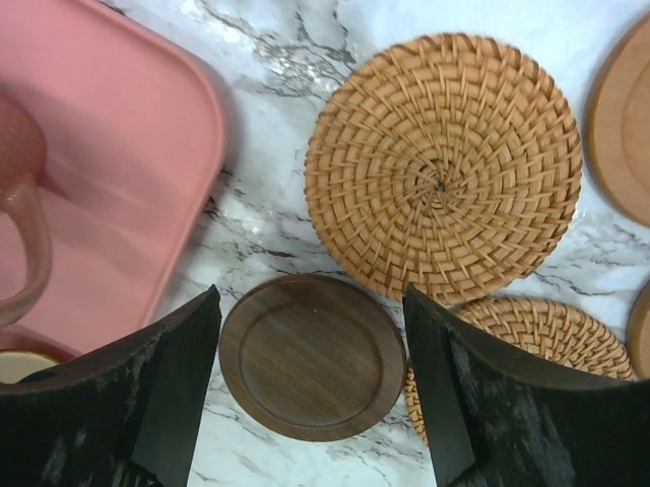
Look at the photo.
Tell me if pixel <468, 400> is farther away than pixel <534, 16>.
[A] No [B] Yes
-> A
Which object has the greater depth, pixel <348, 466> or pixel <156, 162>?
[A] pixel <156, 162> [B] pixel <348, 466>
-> B
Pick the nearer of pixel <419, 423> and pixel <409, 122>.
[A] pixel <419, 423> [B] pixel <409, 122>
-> B
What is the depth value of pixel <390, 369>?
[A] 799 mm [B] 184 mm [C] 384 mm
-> B
